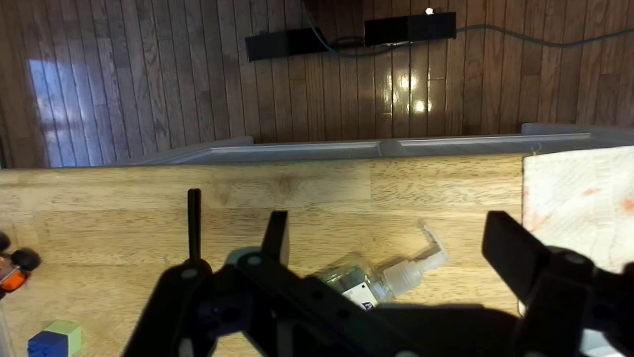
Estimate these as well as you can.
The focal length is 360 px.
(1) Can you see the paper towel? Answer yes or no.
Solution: Yes
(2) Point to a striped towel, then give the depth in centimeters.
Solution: The camera can't see the striped towel from here.
